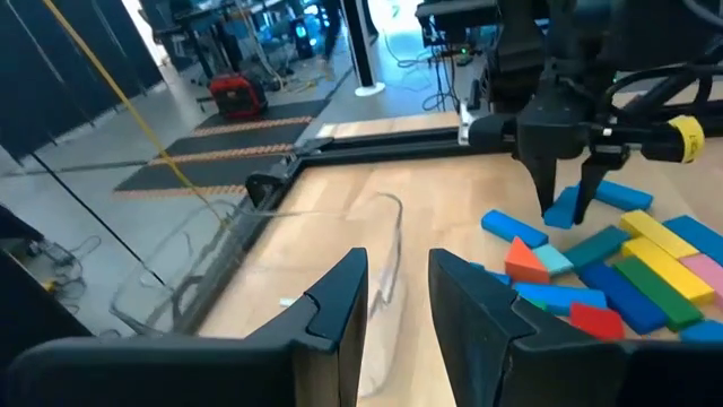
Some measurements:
**Question:** Which way — left or right — should the gripper slide to avoid the yellow block seen at 638,224?
**Answer:** Left

**Question:** If I nudge the gripper to the left, will it move toward the short blue block seen at 558,295?
**Answer:** No

**Question:** I need the long green block seen at 679,309 at the short blue block seen at 558,295. Do I move it left or right in the picture?
**Answer:** Left

**Question:** On screen, must the short blue block seen at 558,295 move down or up to reach the yellow block seen at 638,224?
**Answer:** Up

